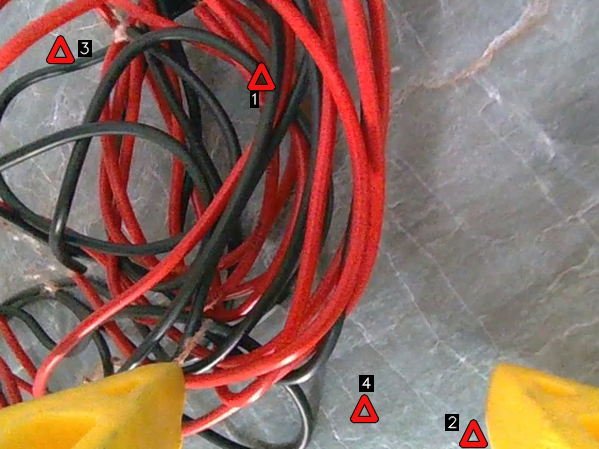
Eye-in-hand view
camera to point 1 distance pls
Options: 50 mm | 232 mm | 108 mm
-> 108 mm
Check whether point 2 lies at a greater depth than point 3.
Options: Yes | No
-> No
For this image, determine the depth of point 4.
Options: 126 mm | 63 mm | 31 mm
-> 126 mm
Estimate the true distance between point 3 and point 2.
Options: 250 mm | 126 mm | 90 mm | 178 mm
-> 178 mm
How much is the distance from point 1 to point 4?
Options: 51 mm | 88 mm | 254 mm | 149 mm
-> 88 mm
